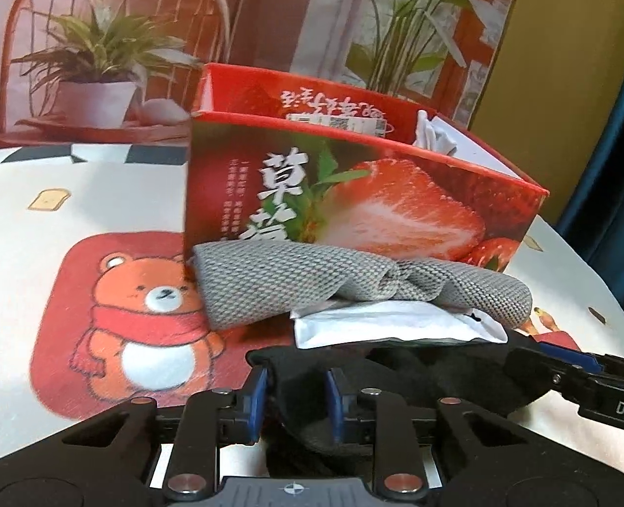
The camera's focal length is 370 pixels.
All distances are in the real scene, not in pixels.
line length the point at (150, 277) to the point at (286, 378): 161 millimeters
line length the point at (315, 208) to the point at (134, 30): 465 millimeters
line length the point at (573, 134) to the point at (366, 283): 681 millimeters
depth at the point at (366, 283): 254 millimeters
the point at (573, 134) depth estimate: 598 millimeters
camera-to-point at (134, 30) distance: 442 millimeters
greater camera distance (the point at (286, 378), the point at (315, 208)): the point at (315, 208)
